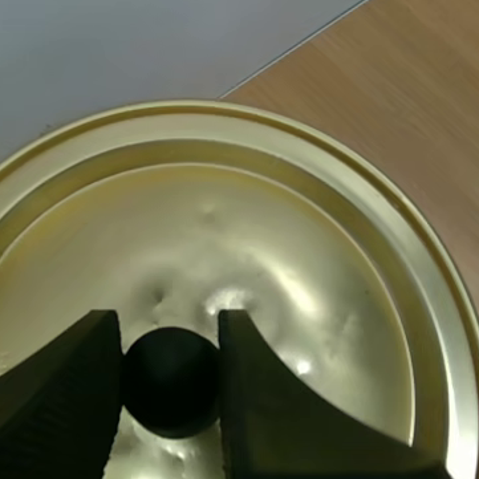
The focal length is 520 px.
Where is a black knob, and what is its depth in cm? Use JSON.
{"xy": [169, 372], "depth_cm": 12.1}
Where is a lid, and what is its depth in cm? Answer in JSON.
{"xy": [169, 212], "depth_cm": 15.6}
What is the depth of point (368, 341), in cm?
14.7
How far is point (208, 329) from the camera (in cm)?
14.9
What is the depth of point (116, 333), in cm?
12.0
